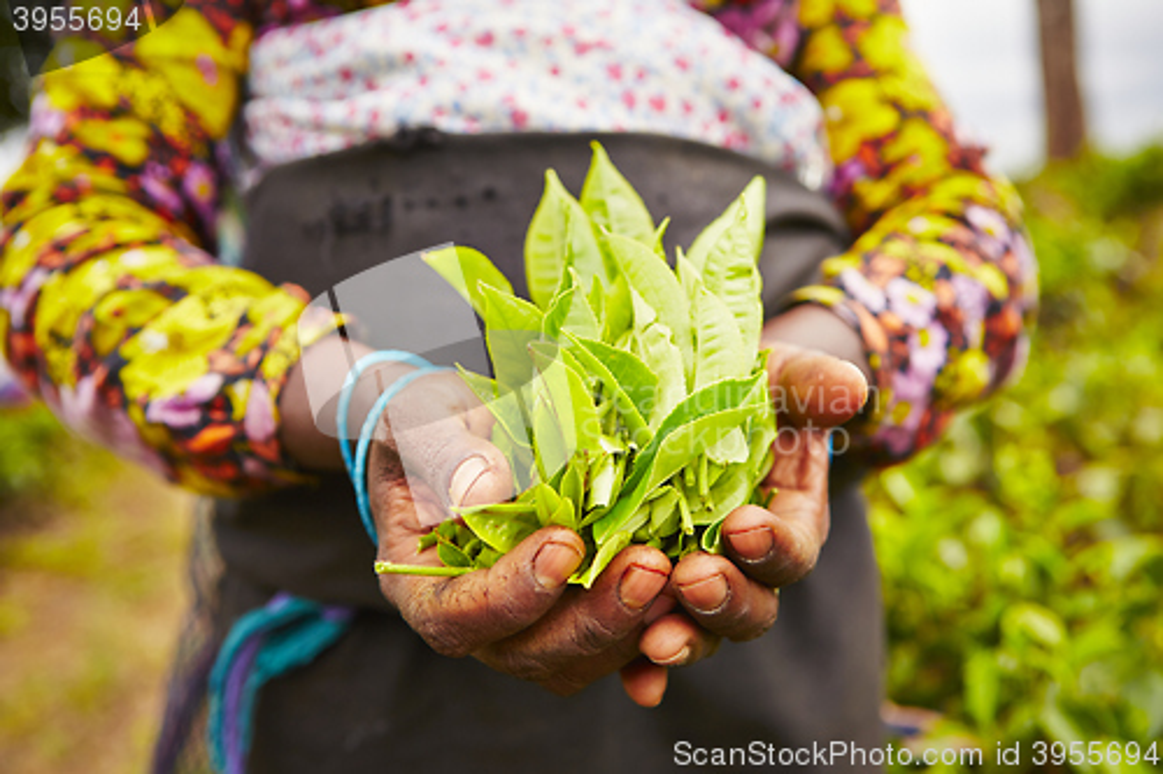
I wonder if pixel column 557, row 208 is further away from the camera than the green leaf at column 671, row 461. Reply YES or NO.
YES
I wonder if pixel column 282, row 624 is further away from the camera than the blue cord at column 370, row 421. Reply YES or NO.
YES
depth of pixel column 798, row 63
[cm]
approx. 52.5 centimeters
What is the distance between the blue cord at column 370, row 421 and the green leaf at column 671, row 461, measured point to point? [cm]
approx. 11.0 centimeters
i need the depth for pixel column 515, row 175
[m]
approx. 0.440 meters
